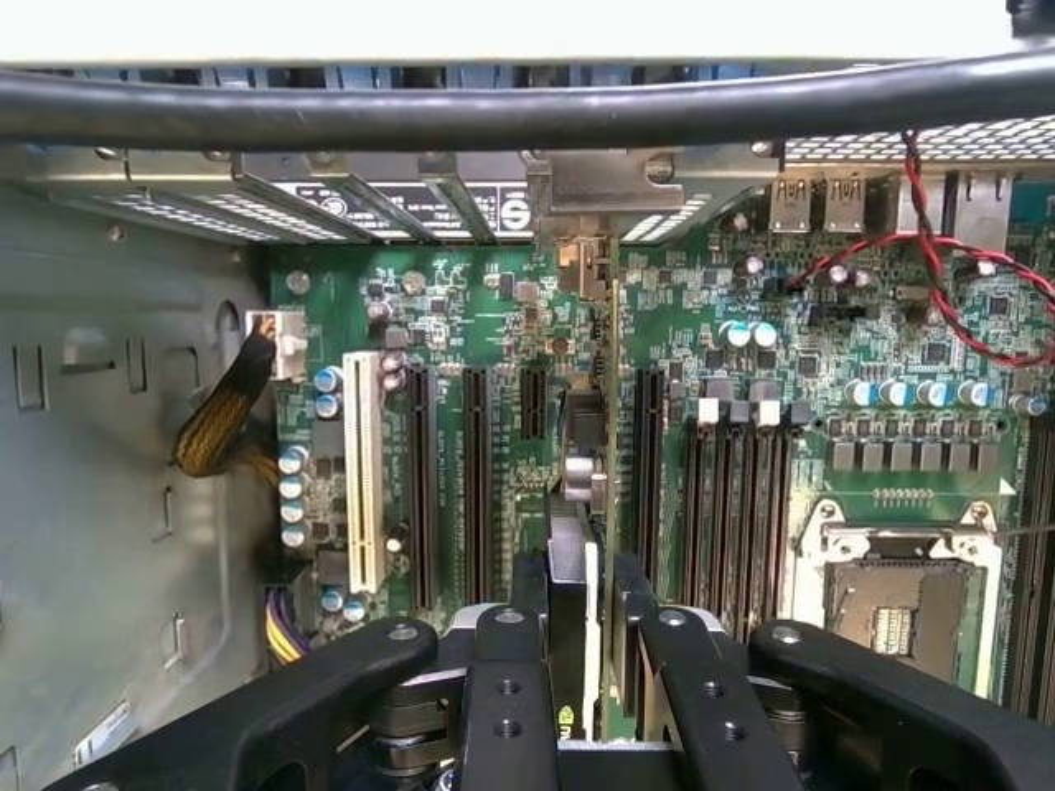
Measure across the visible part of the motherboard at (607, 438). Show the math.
Physical size ≈ 27.7 cm
Edge pixels: (278, 411), (1035, 475)
Apparent size = √((1035 − 278)² + (475 − 411)²) = 760 px
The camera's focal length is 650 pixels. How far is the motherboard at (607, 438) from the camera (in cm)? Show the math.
Distance = focal length × physical size ÷ apparent size = 650 × 27.7 ÷ 760 = 23.7 cm
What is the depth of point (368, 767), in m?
0.10
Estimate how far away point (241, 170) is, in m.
0.12
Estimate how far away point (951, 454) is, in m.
0.23
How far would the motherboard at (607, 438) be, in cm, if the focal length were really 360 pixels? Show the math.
Distance = focal length × physical size ÷ apparent size = 360 × 27.7 ÷ 760 = 13.1 cm
